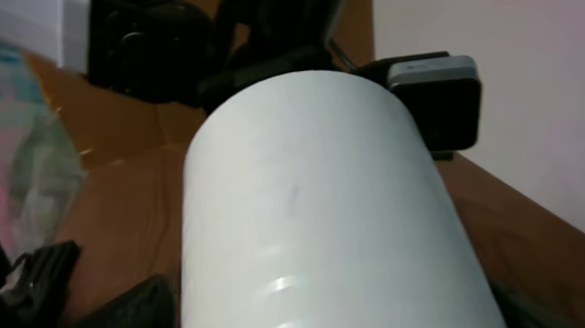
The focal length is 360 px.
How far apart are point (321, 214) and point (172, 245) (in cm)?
58.5

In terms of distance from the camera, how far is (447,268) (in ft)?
0.220

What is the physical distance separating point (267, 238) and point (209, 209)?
21mm

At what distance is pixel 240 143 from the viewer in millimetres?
90

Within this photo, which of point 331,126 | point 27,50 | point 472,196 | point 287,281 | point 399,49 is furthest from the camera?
point 399,49

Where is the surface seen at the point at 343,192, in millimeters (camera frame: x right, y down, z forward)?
(11, 6, 74)

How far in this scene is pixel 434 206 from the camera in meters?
0.079

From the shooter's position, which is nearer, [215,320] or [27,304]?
[215,320]

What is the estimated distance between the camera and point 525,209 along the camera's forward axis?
1.734ft

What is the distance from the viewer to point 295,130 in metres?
0.086

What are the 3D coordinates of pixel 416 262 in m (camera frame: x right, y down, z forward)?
(0.024, 0.019, 0.066)

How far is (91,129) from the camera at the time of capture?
906 mm

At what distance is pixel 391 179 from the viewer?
79mm

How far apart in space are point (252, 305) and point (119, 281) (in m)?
0.564

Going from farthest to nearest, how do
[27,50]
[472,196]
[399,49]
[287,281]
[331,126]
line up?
[399,49] → [472,196] → [27,50] → [331,126] → [287,281]

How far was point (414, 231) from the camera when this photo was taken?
7.1 cm

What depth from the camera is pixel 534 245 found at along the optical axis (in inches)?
18.23

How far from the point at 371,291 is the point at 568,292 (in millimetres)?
473

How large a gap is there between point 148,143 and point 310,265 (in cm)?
97.4

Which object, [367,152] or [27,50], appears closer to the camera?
[367,152]

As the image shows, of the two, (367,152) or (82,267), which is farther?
(82,267)

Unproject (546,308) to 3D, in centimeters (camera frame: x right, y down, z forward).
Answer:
(28.8, 16.5, 38.1)

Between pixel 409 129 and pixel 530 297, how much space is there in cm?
42.1
